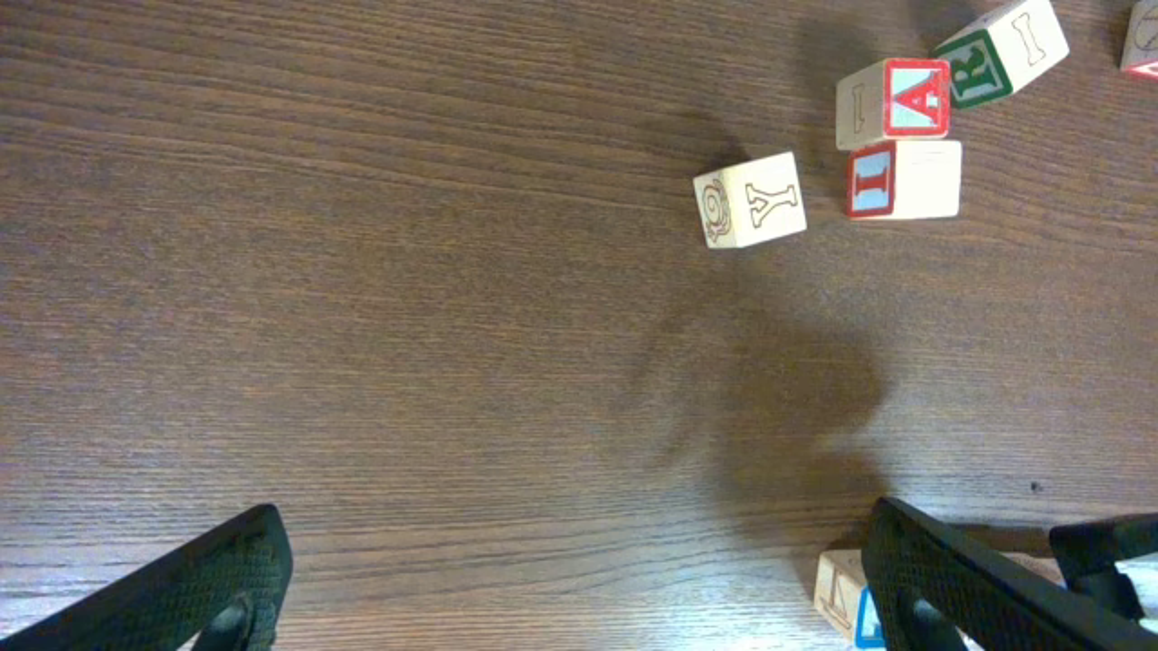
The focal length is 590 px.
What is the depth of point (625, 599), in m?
0.263
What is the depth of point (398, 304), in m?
0.230
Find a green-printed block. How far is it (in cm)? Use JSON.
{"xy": [983, 84], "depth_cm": 24.5}
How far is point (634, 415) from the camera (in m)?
0.254
